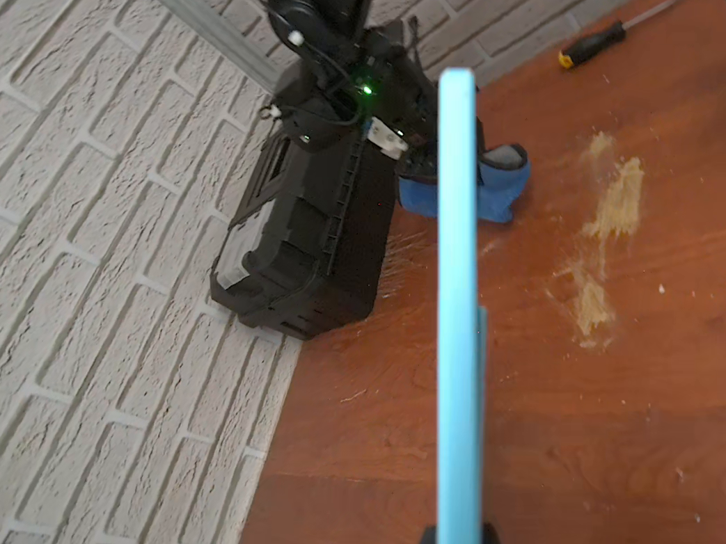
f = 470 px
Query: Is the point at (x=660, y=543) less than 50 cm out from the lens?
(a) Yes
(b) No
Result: (a) Yes
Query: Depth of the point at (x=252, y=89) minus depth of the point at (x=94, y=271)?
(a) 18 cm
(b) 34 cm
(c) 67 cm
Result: (a) 18 cm
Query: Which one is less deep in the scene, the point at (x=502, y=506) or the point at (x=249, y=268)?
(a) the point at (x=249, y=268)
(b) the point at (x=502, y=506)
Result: (b) the point at (x=502, y=506)
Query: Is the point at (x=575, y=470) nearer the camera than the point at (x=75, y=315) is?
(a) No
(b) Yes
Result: (b) Yes
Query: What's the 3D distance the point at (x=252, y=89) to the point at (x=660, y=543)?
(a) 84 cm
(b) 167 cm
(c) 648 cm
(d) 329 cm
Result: (a) 84 cm
